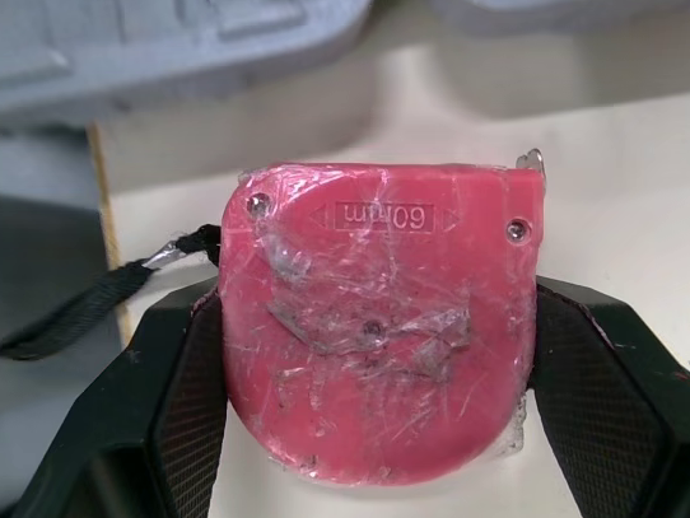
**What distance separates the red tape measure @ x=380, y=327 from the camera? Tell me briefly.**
0.086 metres.

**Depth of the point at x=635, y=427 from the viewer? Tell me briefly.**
Roughly 0.065 metres.

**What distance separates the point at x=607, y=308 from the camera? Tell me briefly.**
0.080 metres, roughly.

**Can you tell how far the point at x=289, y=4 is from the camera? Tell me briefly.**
Close to 0.082 metres.

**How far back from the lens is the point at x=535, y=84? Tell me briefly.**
The camera is 0.100 metres from the point at x=535, y=84.

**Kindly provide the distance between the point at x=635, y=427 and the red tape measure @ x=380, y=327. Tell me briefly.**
About 0.039 metres.

